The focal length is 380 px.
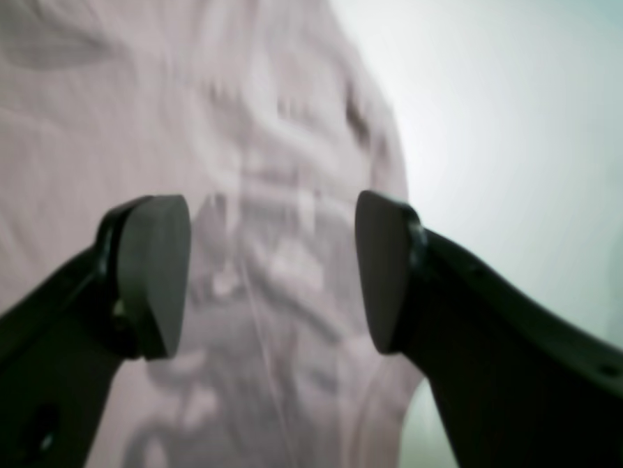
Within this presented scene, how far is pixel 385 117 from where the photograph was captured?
0.28 m

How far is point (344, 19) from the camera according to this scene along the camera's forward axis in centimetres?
27.3

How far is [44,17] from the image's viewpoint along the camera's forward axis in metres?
0.20

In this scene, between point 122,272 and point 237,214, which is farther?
point 237,214

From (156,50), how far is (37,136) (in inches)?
3.43

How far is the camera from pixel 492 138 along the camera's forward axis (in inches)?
12.36

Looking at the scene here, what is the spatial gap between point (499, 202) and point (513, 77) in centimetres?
10.6

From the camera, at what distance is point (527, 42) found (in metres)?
0.34

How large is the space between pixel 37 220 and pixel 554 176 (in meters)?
0.38

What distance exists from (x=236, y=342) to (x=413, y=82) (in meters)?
0.22

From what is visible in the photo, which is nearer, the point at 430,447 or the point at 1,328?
the point at 1,328

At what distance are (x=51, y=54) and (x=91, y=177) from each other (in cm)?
7.5

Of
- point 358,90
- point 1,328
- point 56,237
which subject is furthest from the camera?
point 358,90

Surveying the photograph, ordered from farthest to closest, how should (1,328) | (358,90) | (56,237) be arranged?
(358,90) > (56,237) > (1,328)

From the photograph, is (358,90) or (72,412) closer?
(72,412)

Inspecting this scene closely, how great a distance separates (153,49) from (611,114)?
38.9 cm

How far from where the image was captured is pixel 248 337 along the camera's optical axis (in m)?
0.23

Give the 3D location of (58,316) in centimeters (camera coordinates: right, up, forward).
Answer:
(-4.5, -1.5, 6.3)

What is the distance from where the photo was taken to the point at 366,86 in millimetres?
275

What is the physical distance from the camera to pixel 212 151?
0.766ft

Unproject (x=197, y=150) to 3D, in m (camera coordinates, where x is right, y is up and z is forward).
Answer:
(-0.071, 0.051, 0.230)

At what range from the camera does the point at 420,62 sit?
29.4cm

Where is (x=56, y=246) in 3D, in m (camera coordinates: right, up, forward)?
(-0.141, -0.007, 0.197)
